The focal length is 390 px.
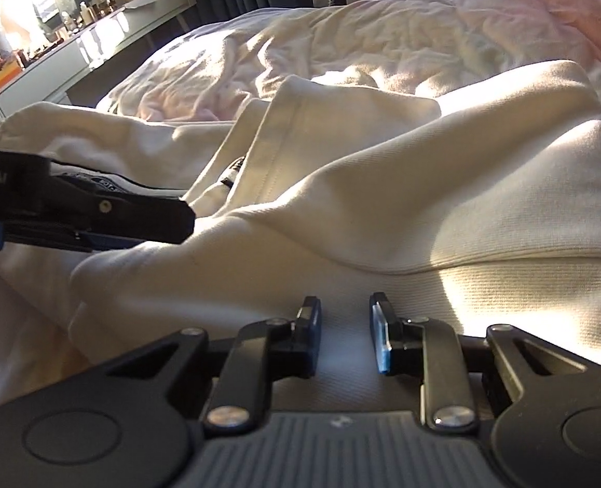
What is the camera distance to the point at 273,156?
226 mm

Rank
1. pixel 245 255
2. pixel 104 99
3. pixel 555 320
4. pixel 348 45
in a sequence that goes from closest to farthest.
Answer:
pixel 555 320 < pixel 245 255 < pixel 348 45 < pixel 104 99

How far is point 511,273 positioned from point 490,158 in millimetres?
66

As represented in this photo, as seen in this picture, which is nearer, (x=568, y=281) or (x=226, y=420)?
(x=226, y=420)

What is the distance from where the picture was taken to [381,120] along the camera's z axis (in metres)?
0.239

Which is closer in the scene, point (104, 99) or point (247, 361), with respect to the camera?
point (247, 361)

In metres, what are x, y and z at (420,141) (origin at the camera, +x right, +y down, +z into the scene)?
(0.056, -0.048, 0.171)

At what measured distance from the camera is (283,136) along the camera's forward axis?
0.746 ft

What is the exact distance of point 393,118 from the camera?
0.240m

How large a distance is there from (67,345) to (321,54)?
429 mm

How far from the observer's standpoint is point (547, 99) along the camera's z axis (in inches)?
6.55

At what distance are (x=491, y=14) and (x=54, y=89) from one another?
1355mm

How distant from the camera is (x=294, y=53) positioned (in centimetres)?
46.0

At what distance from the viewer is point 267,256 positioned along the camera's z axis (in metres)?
0.163

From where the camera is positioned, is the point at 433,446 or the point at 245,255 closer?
the point at 433,446

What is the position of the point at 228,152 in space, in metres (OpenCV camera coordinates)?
(-0.057, -0.069, 0.288)

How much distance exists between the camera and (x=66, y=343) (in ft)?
0.846

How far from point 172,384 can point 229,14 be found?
78.74 inches

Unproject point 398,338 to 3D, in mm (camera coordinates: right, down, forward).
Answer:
(26, 26, 100)

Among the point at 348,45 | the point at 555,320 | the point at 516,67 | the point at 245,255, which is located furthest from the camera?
the point at 348,45

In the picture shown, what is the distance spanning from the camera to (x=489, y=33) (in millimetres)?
354

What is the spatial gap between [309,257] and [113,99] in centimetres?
55.8

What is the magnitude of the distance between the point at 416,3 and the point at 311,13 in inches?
6.47
